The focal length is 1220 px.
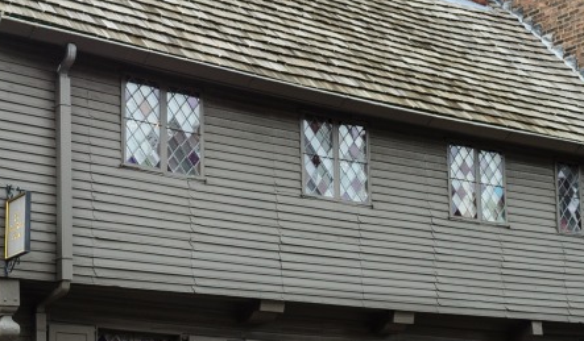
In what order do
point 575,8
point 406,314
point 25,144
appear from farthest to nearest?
point 575,8 > point 406,314 > point 25,144

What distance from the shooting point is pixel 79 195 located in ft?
40.2

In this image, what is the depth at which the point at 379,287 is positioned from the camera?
14594mm

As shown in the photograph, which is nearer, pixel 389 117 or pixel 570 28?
pixel 389 117

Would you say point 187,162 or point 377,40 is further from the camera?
point 377,40

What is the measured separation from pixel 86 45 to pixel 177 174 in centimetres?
174

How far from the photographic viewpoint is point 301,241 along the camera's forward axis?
553 inches

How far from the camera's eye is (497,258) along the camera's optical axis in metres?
16.0

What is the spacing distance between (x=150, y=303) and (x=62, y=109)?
2.29 meters

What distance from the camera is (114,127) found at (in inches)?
503

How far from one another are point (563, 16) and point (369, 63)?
5190 mm

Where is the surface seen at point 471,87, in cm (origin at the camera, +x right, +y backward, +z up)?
(242, -1669, 112)

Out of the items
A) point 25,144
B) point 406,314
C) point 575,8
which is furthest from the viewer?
point 575,8

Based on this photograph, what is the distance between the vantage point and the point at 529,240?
1635cm

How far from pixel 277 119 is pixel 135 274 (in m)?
2.87

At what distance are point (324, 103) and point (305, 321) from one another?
2.58 m

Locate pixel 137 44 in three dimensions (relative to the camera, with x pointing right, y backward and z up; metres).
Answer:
(-1.61, -12.76, 1.32)

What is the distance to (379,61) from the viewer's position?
1586 centimetres

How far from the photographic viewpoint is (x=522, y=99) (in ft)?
56.4

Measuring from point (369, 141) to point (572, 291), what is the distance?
12.4ft

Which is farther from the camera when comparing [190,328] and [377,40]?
[377,40]

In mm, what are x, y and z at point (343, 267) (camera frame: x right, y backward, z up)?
(605, -14342, -1149)

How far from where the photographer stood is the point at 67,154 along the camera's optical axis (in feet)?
39.8
